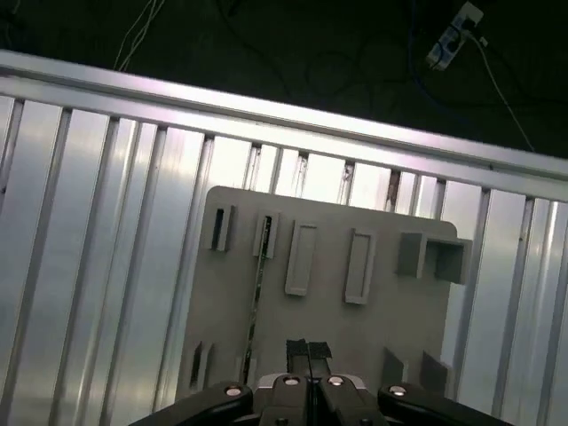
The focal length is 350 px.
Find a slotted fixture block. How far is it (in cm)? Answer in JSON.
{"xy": [453, 250], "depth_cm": 26.4}
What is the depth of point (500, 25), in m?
1.161
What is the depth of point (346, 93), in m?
1.136
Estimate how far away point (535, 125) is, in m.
1.158
